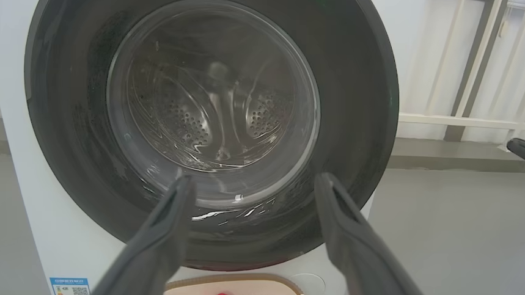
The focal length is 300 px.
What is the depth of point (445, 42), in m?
1.491
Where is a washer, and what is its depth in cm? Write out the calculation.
Location: (198, 46)
Edge pixels: (2, 112), (397, 112)
Size in pixels = 397 − 2 = 395 px
True size ≈ 54.4 cm
Depth = focal length × true size / size in pixels = 300 × 54.4 / 395 = 41.3 cm
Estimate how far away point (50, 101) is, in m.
0.381
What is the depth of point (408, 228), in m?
1.021
